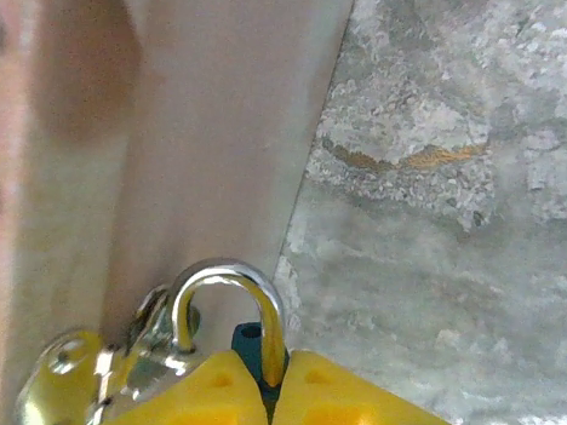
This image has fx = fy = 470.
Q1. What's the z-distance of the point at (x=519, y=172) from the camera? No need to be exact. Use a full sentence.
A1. Measured from the camera, the point at (x=519, y=172) is 0.11m away.

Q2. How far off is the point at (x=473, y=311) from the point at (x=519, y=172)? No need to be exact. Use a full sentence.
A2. The point at (x=473, y=311) lies at a distance from the point at (x=519, y=172) of about 0.03m.

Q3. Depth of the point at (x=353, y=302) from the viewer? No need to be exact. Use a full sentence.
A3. Judging by eye, the point at (x=353, y=302) is 0.13m from the camera.

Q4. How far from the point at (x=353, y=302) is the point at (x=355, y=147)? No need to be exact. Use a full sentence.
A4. The 3D distance between the point at (x=355, y=147) and the point at (x=353, y=302) comes to 0.04m.

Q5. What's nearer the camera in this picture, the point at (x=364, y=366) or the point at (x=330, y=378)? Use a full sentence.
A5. In the comparison between the point at (x=364, y=366) and the point at (x=330, y=378), the closer to the camera is the point at (x=330, y=378).

